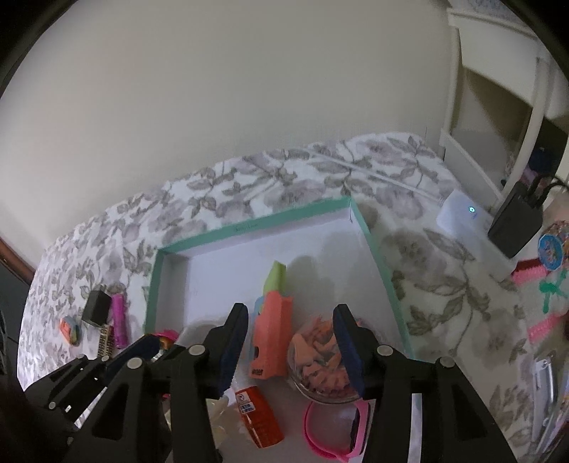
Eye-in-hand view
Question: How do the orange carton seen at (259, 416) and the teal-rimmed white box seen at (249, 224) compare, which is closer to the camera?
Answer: the orange carton

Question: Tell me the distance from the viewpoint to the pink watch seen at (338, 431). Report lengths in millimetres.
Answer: roughly 123mm

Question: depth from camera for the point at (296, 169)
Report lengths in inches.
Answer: roughly 11.7in

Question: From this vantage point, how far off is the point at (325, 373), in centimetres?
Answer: roughly 12.1cm

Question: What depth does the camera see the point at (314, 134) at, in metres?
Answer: roughly 0.331m

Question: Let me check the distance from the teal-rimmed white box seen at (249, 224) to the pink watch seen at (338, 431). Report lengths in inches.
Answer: roughly 8.3in

